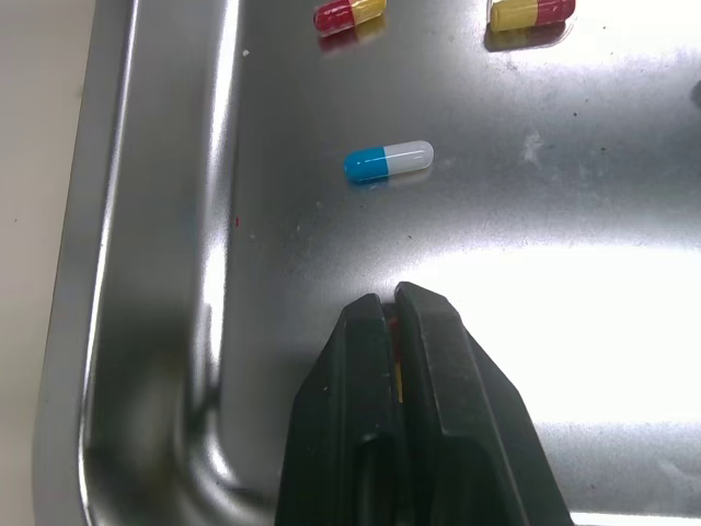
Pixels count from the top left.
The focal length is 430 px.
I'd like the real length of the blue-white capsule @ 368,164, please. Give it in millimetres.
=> Estimated 22 millimetres.
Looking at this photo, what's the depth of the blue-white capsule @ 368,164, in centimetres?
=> Roughly 10.6 centimetres.
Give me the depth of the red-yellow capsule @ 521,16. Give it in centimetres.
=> Its depth is about 11.1 centimetres.
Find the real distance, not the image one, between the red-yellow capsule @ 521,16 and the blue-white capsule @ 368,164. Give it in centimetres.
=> 5.7 centimetres or so.
